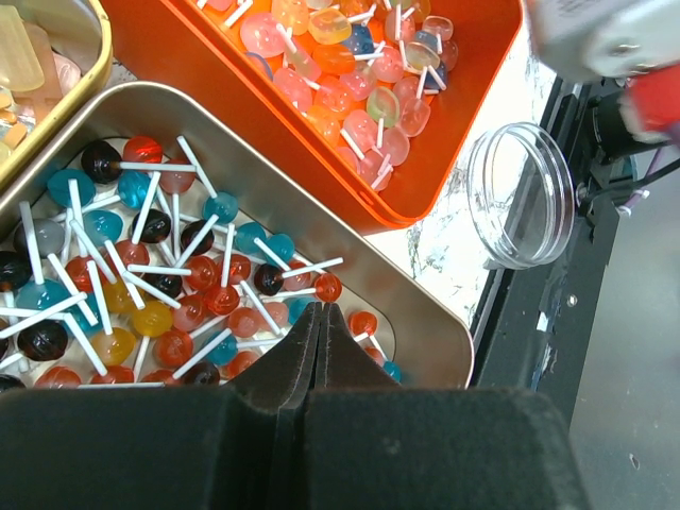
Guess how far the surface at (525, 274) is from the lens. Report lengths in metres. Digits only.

0.33

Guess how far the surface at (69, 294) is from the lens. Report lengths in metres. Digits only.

0.14

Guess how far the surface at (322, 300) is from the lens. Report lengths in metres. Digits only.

0.21

